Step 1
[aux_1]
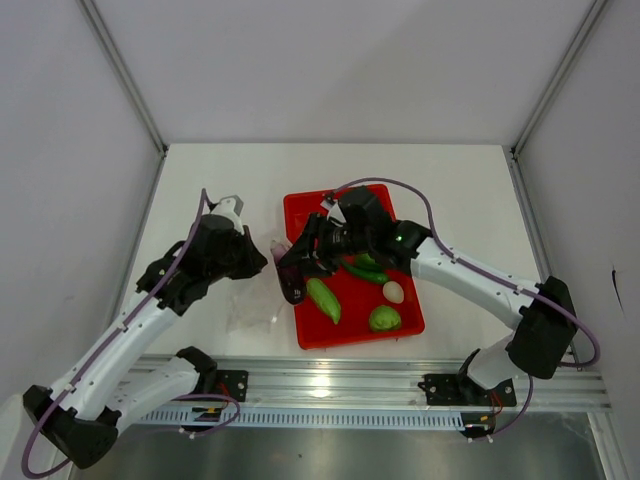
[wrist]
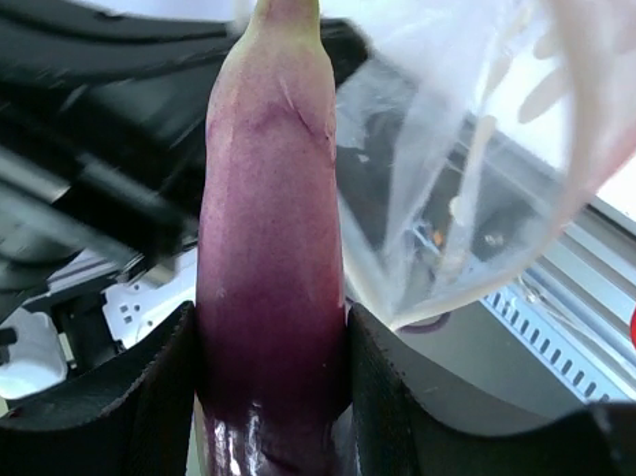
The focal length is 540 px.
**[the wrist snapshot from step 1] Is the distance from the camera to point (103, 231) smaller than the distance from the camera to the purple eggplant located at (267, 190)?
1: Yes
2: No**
2

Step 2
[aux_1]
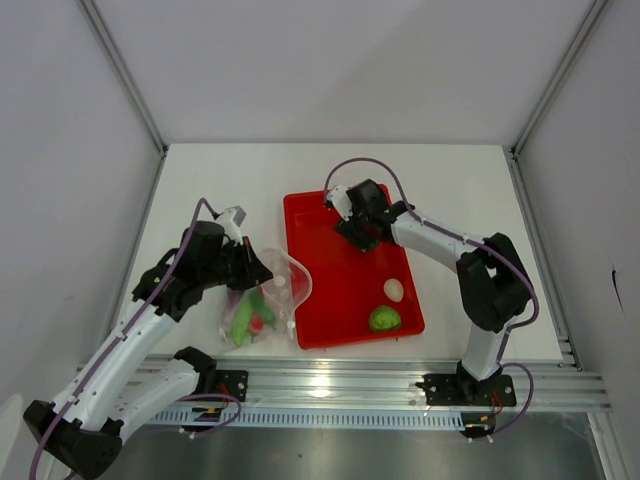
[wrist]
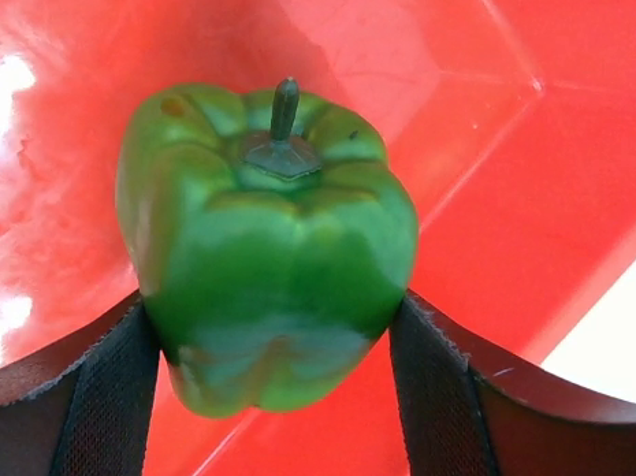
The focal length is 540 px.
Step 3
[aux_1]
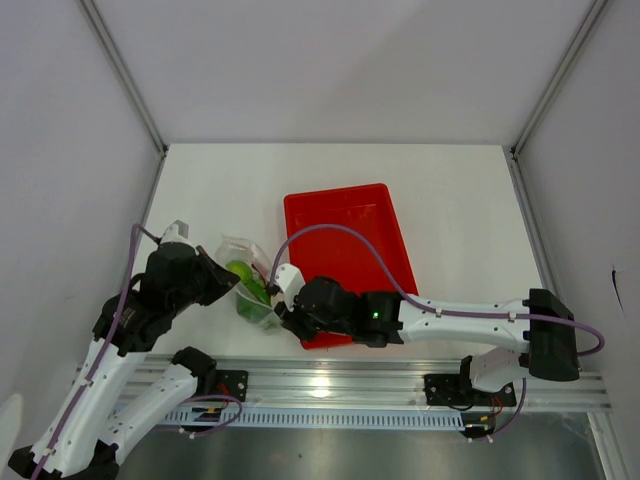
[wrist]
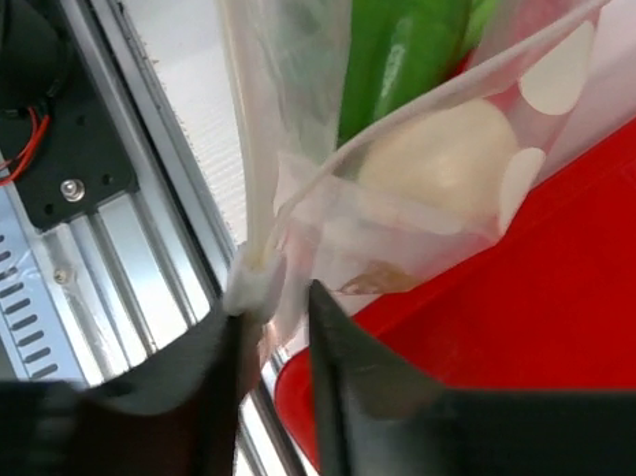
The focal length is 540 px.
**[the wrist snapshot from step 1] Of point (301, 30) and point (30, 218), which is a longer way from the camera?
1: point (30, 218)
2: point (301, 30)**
1

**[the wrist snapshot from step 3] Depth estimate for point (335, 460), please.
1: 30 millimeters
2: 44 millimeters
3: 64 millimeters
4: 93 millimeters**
4

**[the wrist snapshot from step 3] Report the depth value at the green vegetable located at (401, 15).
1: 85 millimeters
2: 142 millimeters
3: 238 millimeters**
3

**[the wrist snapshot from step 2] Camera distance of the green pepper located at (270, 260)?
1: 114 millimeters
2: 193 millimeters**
1

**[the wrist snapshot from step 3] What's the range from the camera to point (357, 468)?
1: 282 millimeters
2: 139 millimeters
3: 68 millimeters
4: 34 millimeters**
3

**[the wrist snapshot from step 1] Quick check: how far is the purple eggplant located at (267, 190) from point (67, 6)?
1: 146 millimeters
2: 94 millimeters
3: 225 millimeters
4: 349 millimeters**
2

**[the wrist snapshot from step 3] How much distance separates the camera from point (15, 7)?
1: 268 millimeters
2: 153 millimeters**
1

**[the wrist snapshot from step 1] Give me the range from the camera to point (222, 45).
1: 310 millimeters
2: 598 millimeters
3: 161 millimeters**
3

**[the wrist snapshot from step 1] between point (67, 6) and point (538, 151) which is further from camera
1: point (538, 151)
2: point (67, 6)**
1

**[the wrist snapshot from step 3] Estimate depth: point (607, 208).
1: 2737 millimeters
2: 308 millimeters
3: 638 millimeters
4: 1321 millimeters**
2

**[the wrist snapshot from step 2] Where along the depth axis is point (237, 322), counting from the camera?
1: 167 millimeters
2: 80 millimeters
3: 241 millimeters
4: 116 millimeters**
4

